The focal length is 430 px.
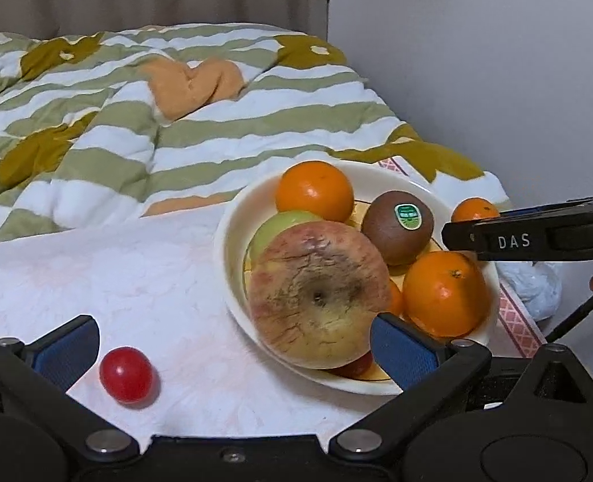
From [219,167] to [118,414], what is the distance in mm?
503

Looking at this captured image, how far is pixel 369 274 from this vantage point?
193 mm

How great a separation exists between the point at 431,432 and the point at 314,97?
840 mm

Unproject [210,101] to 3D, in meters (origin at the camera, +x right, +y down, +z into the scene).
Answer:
(-0.169, -0.282, 0.816)

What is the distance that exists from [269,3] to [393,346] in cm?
144.7

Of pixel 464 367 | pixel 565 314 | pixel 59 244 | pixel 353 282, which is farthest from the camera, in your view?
pixel 565 314

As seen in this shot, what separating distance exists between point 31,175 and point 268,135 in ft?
1.389

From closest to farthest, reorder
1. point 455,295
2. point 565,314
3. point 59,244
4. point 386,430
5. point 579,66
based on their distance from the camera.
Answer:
point 386,430 < point 455,295 < point 59,244 < point 579,66 < point 565,314

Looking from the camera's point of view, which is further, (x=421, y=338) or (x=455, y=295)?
(x=455, y=295)

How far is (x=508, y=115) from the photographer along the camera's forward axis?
0.754m

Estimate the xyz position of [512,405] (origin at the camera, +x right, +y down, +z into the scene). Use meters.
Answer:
(0.043, 0.032, 0.071)

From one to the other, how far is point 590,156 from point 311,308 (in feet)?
2.208

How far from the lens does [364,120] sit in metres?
0.803

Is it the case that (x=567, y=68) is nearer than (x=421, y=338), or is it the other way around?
(x=421, y=338)

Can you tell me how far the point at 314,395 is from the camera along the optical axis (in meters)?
0.245

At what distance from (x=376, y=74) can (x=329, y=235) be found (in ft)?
3.469

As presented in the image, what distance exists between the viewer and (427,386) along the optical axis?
84mm

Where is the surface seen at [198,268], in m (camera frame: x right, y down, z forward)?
(-0.069, 0.020, 0.298)

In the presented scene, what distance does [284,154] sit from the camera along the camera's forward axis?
2.201 feet

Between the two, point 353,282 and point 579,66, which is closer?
point 353,282

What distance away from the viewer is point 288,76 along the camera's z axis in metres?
0.900

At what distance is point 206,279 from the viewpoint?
11.52 inches

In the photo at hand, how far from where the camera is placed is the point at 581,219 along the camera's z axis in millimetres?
156
